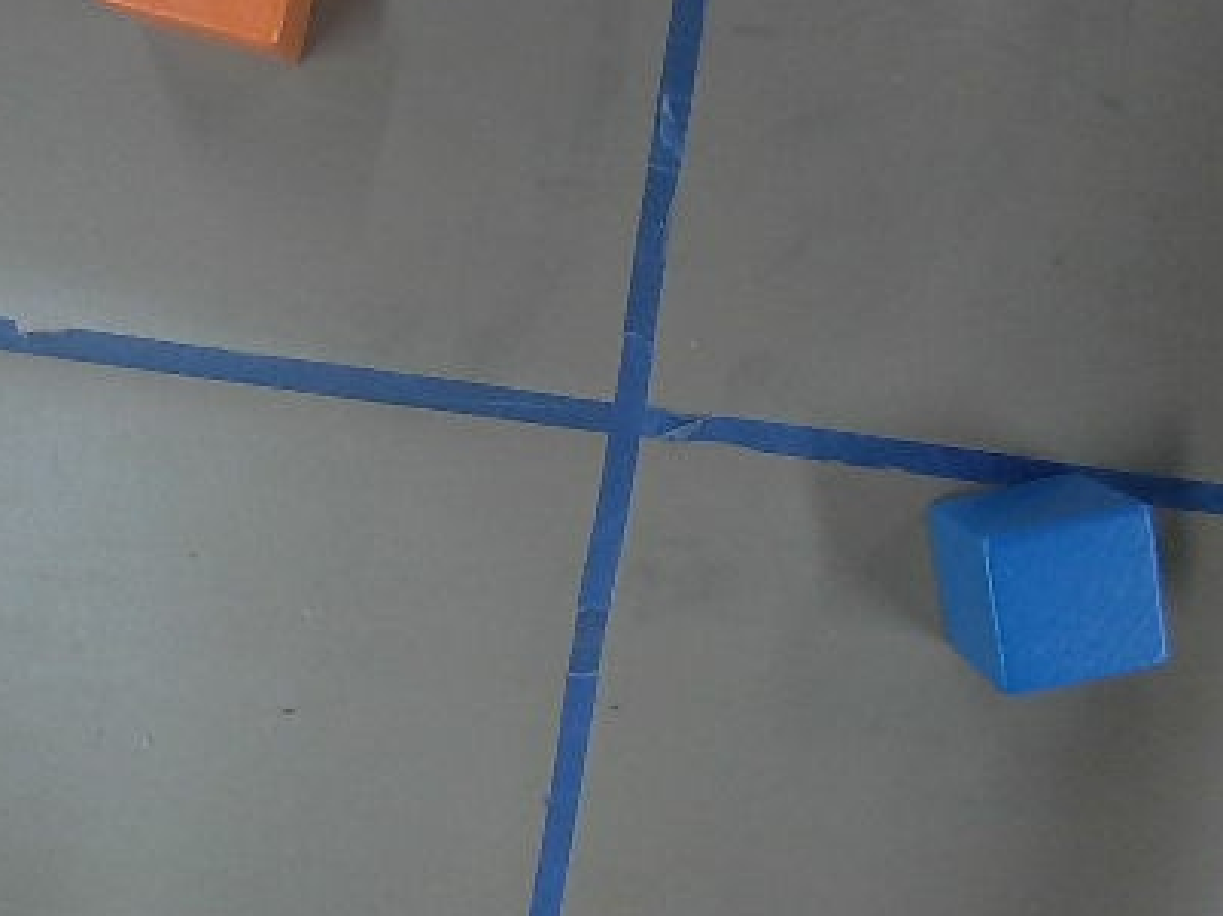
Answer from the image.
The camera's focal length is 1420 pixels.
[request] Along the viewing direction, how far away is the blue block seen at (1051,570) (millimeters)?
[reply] 402mm.
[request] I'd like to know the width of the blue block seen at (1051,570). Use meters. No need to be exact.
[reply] 0.06m.
